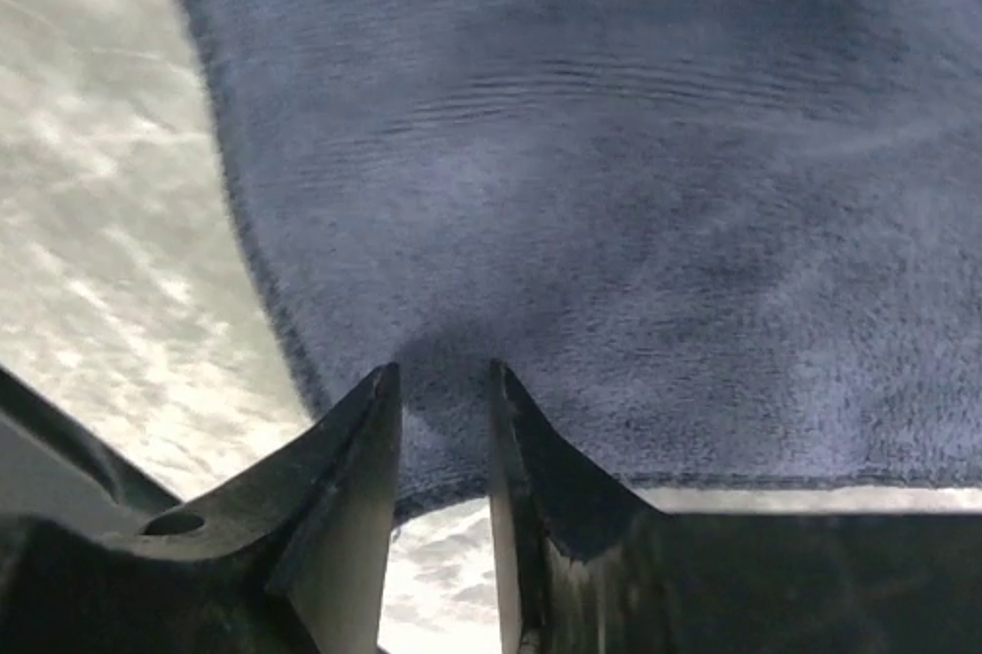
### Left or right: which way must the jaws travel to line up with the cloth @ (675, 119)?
Right.

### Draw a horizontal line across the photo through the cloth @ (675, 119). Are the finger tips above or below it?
Below.

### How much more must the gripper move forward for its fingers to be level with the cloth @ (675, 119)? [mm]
Approx. 17 millimetres.

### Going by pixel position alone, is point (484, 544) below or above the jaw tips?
Below.

